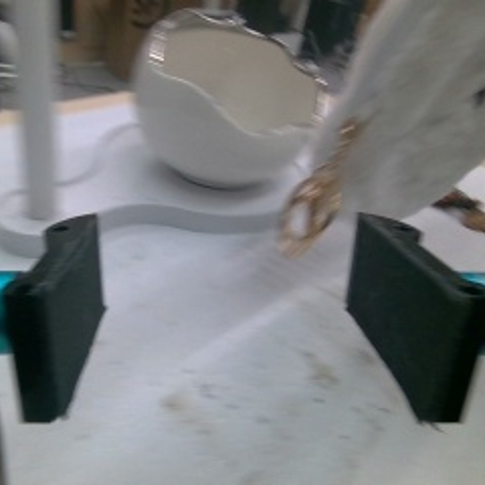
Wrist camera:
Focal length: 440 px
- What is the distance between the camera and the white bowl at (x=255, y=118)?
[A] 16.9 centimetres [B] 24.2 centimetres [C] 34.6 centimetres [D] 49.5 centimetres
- C
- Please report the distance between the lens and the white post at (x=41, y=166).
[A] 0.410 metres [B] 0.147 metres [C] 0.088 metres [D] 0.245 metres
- D
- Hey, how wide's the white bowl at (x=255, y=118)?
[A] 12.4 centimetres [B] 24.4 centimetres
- A
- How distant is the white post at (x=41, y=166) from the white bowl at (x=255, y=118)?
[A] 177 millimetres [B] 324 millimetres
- A
